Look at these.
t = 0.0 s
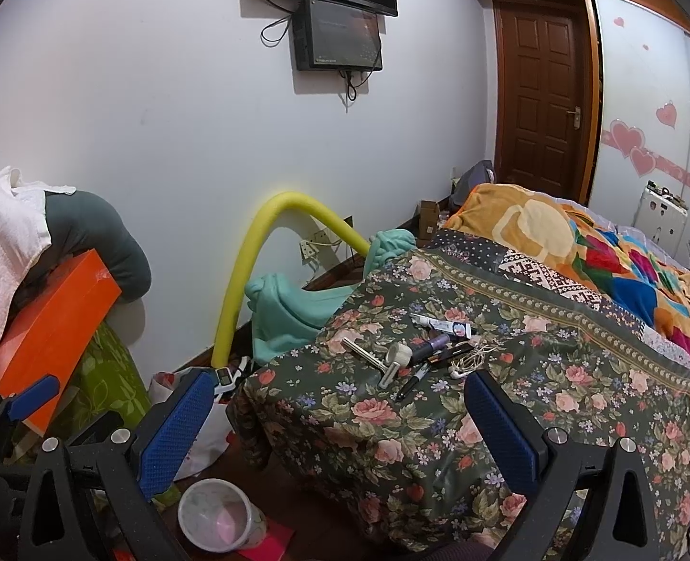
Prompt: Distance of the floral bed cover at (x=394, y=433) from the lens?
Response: 318 mm

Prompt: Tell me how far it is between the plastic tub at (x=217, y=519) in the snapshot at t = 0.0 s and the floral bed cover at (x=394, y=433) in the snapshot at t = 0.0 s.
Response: 642 mm

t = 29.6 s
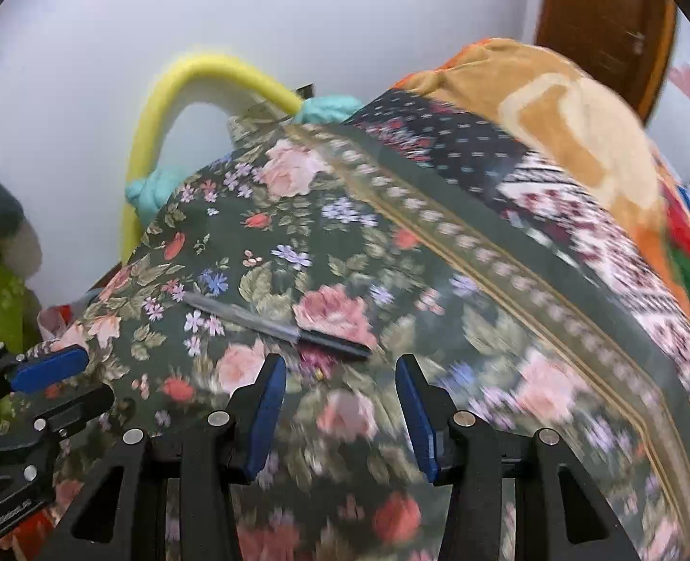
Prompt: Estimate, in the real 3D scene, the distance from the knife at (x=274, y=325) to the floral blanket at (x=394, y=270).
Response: 95 mm

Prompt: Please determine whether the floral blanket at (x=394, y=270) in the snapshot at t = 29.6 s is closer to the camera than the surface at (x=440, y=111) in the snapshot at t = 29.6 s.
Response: yes

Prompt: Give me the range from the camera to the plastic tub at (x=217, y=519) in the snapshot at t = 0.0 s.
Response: 539 mm

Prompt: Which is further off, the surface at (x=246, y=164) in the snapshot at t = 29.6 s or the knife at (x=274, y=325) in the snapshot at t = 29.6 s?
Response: the surface at (x=246, y=164) in the snapshot at t = 29.6 s

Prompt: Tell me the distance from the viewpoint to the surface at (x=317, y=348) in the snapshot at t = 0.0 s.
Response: 454 mm

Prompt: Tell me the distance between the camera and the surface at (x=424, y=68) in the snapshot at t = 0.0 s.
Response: 1342 mm

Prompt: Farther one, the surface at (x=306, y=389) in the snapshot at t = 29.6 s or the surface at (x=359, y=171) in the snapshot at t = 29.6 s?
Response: the surface at (x=359, y=171) in the snapshot at t = 29.6 s

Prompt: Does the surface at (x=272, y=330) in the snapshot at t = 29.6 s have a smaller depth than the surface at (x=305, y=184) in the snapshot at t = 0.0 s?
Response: yes

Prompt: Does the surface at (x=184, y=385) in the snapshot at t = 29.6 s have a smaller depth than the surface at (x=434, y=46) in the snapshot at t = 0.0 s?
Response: yes

